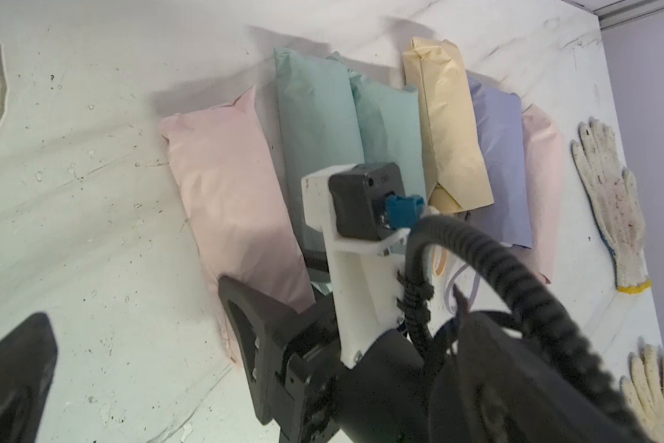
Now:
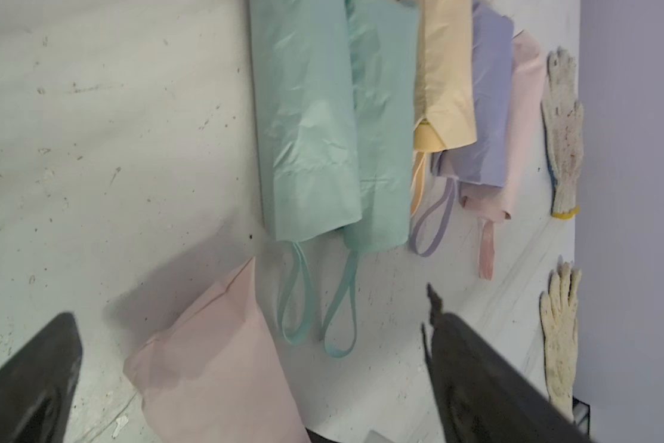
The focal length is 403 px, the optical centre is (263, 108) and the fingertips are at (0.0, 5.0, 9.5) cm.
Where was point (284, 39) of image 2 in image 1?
[302, 122]
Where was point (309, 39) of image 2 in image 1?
[322, 121]
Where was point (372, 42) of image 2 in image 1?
[377, 120]
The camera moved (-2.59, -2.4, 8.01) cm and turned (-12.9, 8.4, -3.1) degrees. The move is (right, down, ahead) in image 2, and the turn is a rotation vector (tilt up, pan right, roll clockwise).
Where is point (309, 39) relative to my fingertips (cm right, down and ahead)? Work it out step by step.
Same point in image 1: (322, 121)
Lens distortion: small
Corrected for the turn = (322, 121) rotated by (12.9, -8.4, 3.1) degrees = (264, 31)
Parallax in x = 264 − 309 = -45 px
Pixels from centre = 264 − 263 = 1 px
Depth = (focal length × move right − pixels from centre × move ahead) ÷ parallax = (403 × (-2.59) − 1 × 8.01) ÷ (-45) = (-1043.77 − 8.01) ÷ (-45) = -1051.78 ÷ (-45) = 23.4 cm
Right of the camera ≈ 2.7 cm
Down from the camera ≈ -3.7 cm
Offset = (right, down, depth) − fingertips = (2.7, -3.7, 23.4) − (0.0, 5.0, 9.5) = (2.7, -8.7, 13.9) cm
Is that point where the fingertips would close? no
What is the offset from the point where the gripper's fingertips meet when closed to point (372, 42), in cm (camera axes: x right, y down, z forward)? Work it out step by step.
Same point in image 1: (377, 120)
Lens distortion: small
Corrected for the turn = (377, 120) rotated by (12.9, -8.4, 3.1) degrees = (318, 34)
Parallax in x = 318 − 372 = -54 px
Pixels from centre = 318 − 263 = 55 px
Depth = (focal length × move right − pixels from centre × move ahead) ÷ parallax = (403 × (-2.59) − 55 × 8.01) ÷ (-54) = (-1043.77 − 440.55) ÷ (-54) = -1484.32 ÷ (-54) = 27.5 cm
Right of the camera ≈ 7.4 cm
Down from the camera ≈ -4.2 cm
Offset = (right, down, depth) − fingertips = (7.4, -4.2, 27.5) − (0.0, 5.0, 9.5) = (7.4, -9.2, 18.0) cm
Is that point where the fingertips would close? no
